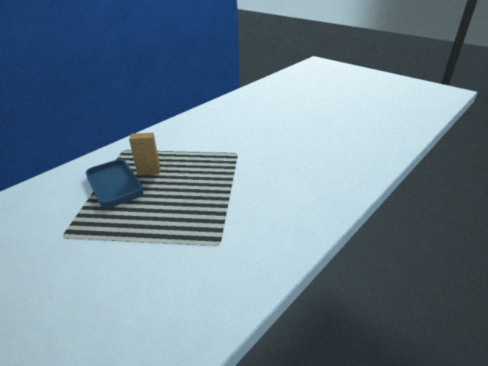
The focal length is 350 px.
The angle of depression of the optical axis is 36 degrees.
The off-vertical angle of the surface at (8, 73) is 0 degrees.
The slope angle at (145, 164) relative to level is 90 degrees.
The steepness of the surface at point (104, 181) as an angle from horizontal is 0 degrees.
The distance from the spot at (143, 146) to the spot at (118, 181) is 80 millimeters.
